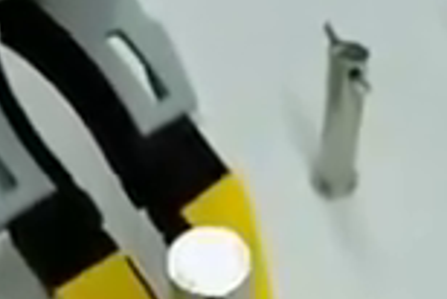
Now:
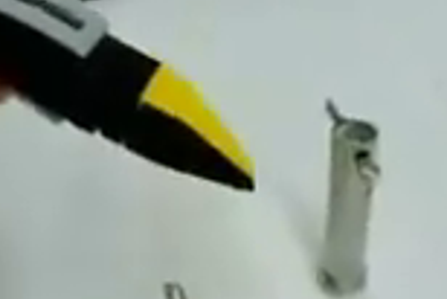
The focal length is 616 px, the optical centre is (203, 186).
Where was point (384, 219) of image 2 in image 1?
[375, 131]
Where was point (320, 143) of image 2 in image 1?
[319, 59]
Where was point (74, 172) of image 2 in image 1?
hidden
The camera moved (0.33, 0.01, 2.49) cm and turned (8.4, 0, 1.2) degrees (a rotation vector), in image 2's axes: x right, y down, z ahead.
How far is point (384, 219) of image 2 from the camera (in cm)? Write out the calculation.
In image 1: (375, 131)
Lens distortion: too large to triangulate
Depth by eye ≈ 23.2 cm
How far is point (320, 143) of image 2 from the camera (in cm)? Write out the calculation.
In image 1: (319, 59)
Lens distortion: small
With the camera's turn undone = (319, 59) rotated by (-8.4, 0, -1.2) degrees = (315, 149)
Disparity in y = 149 − 143 = 6 px, too small to triangulate
Depth by eye ≈ 27.2 cm
